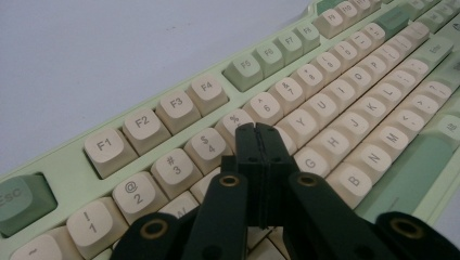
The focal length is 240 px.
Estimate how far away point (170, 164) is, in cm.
10.5
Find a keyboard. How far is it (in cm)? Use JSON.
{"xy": [348, 79], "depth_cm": 14.7}
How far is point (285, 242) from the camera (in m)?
0.078
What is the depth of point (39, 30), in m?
0.204
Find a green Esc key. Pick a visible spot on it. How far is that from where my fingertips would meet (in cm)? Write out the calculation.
Where the fingertips would meet: pixel (250, 145), depth ~ 11.4 cm
Green Esc key: pixel (27, 202), depth ~ 9.1 cm
Forward = object depth - fingertip depth = 9.1 - 11.4 = -2.3 cm
Right of the fingertips ~ -8.8 cm
Down from the fingertips ~ 2.0 cm
Total distance = sqrt(forward**2 + right**2 + down**2) = sqrt((-2.3)**2 + (-8.8)**2 + 2.0**2) = 9.3 cm
